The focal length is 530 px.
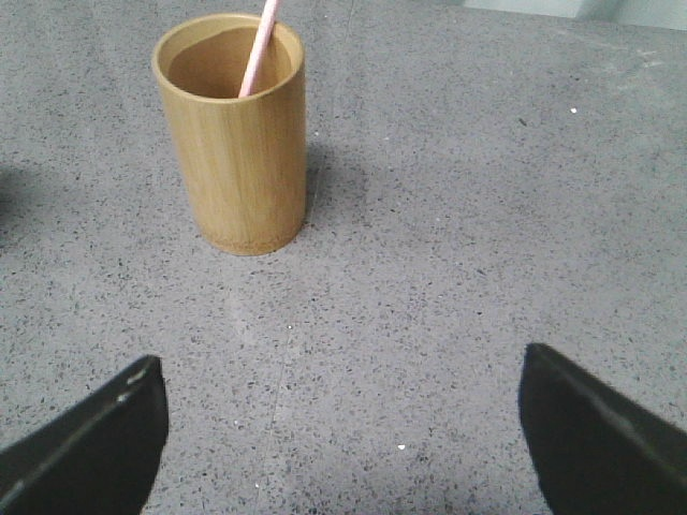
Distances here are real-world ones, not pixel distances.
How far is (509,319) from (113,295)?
253 mm

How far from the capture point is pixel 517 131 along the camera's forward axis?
18.02 inches

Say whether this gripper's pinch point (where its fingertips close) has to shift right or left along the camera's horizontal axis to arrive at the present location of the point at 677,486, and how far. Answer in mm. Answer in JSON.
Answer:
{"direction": "right", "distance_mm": 38}

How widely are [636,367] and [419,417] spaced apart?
0.140 meters

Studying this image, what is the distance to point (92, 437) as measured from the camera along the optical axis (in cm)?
8.3

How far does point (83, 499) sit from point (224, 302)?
0.855 ft

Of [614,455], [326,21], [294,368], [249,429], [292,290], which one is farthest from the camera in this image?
[326,21]

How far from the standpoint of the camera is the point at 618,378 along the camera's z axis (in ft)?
1.052

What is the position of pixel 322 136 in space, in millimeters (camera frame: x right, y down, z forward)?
(-15, -90, 441)

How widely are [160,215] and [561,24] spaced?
18.29 inches

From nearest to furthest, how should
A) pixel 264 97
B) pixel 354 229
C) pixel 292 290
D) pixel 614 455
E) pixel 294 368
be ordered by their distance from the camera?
pixel 614 455 → pixel 264 97 → pixel 294 368 → pixel 292 290 → pixel 354 229

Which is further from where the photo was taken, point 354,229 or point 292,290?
point 354,229

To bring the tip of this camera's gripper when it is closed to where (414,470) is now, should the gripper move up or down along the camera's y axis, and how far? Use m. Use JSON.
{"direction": "down", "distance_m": 0.088}

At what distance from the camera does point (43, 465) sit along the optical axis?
0.073 metres

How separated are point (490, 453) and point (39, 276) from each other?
0.967ft

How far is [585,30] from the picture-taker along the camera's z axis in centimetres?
56.4

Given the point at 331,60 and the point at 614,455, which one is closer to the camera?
the point at 614,455

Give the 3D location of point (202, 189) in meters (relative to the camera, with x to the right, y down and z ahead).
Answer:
(-0.081, -0.033, 0.311)

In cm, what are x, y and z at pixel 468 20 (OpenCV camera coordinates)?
(13.6, -23.8, 56.4)

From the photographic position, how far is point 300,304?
340 millimetres

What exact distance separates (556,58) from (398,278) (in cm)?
32.1

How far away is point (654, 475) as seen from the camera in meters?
0.070

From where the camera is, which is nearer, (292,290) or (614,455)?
(614,455)

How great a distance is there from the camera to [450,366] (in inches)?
12.57

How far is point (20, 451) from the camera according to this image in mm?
77

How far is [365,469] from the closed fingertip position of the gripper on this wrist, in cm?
18.6

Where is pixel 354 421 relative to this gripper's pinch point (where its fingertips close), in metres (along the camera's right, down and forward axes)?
(0.005, 0.066, 0.179)
